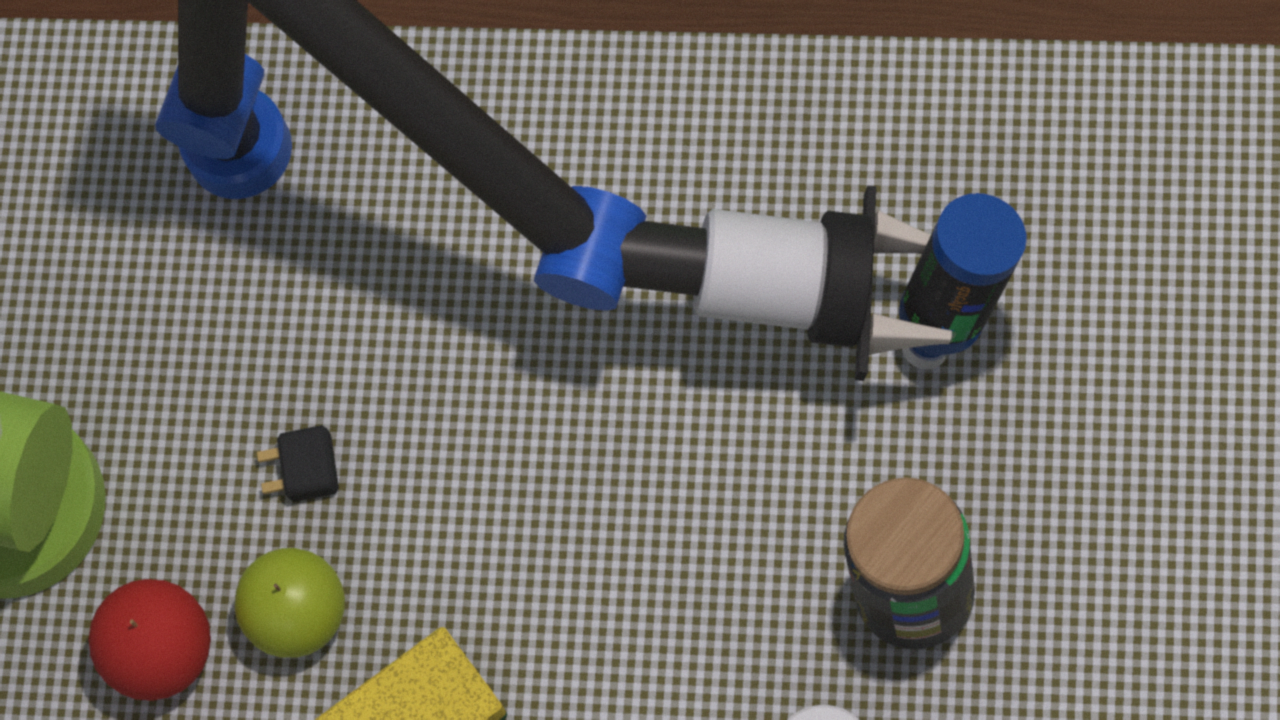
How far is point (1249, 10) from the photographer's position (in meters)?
3.074

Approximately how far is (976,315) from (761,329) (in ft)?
0.603

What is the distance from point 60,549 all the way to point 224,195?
0.884 ft

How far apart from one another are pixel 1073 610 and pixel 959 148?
1.062 feet

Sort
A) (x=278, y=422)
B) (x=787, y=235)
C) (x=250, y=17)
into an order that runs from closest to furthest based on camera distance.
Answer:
1. (x=787, y=235)
2. (x=278, y=422)
3. (x=250, y=17)

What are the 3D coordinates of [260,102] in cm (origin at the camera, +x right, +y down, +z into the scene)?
(-25.5, -17.3, 237.4)

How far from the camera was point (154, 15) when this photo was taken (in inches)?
125.85

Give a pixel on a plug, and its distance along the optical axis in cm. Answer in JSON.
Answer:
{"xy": [303, 464], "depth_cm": 230.0}

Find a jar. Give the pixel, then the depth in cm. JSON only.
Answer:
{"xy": [910, 563], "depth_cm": 210.9}

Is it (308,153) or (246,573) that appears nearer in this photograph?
(246,573)

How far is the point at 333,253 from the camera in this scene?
237.0cm

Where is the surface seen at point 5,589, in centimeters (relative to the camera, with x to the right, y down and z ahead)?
(-41.1, 14.9, 229.3)

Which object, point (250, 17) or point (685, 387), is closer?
point (685, 387)

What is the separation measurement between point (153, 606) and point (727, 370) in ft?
1.316

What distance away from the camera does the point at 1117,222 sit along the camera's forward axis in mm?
2312

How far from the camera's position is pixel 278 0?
2.029 metres

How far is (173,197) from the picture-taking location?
2397mm

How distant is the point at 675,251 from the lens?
2.180m

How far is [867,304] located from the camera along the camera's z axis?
217.4 centimetres
